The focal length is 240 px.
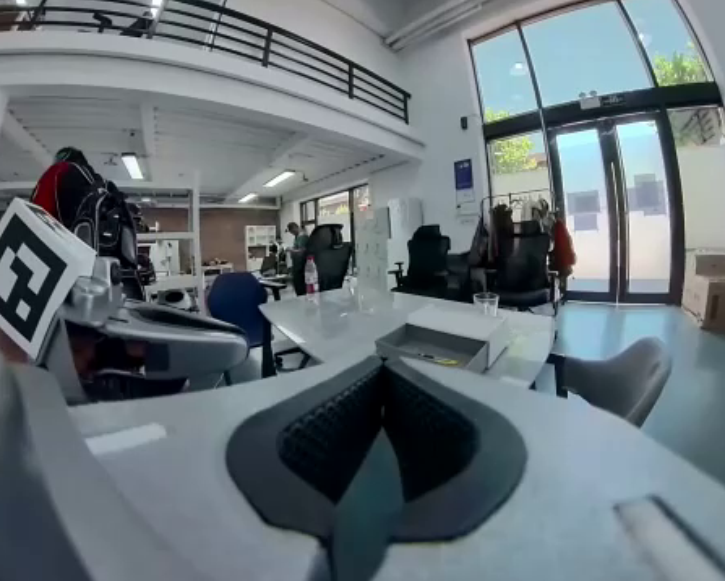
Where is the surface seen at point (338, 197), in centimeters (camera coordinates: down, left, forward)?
(-214.1, 60.0, 543.4)

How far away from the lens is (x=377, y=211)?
409.6 centimetres

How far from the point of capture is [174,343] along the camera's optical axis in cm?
13.9

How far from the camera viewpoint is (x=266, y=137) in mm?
3099

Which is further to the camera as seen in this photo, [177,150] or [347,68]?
[177,150]

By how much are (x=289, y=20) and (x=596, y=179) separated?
4702 millimetres

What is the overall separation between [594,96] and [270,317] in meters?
4.304

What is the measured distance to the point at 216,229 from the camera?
5485 mm

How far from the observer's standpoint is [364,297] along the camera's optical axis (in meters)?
1.318

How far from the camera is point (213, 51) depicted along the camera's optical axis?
5.515ft

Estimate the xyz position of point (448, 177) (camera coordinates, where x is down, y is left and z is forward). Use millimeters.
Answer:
(-1715, -1319, 3358)

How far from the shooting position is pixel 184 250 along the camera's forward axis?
584.9cm

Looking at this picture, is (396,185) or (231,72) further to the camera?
(396,185)

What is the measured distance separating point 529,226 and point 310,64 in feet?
11.122

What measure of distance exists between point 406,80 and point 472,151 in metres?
2.102

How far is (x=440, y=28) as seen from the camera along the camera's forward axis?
2.557 metres

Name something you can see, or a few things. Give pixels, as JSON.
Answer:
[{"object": "knife", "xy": [443, 362]}]

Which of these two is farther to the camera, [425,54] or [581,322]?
[425,54]
